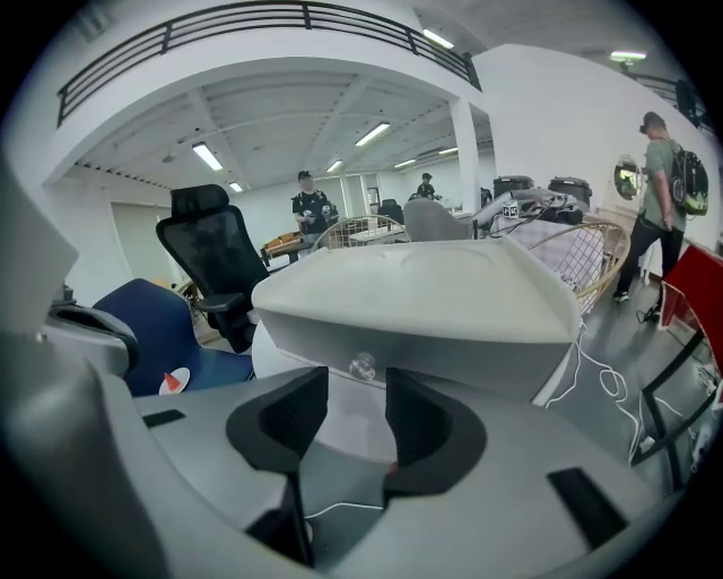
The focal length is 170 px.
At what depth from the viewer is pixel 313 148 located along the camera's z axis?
11.368ft

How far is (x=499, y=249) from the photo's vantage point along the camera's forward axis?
140mm

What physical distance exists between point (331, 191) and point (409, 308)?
6056mm

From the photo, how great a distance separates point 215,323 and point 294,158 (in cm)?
493.3

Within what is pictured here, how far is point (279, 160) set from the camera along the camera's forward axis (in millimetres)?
3594

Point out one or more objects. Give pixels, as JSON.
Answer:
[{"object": "small clear drawer knob", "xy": [363, 365]}]

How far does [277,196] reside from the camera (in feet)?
16.080

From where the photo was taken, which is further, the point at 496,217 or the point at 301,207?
the point at 301,207

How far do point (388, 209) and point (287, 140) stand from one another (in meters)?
2.652

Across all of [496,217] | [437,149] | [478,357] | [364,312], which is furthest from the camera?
[437,149]

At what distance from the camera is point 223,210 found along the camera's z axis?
2.582ft

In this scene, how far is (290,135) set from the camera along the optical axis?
262.3 cm

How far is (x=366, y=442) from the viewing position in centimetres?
9.0

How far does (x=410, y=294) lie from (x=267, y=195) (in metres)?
6.347

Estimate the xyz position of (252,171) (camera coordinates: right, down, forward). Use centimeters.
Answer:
(-294.5, -314.2, 366.7)

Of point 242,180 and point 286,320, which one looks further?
point 242,180

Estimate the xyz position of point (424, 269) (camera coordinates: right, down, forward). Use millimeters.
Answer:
(53, -14, 137)

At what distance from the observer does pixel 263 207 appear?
16.015 ft
